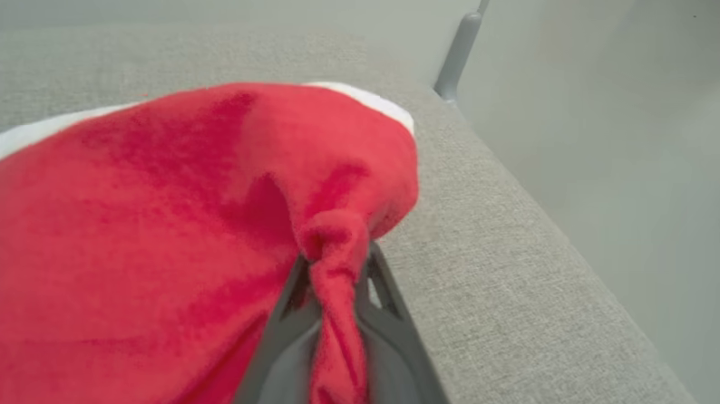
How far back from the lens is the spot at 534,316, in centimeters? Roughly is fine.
22 cm, roughly.
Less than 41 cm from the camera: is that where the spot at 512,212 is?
Yes.
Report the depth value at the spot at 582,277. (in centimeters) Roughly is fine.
25 cm.
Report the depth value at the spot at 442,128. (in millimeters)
Its depth is about 319 mm.
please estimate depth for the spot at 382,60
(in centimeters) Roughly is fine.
38 cm, roughly.
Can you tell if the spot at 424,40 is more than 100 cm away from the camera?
No.
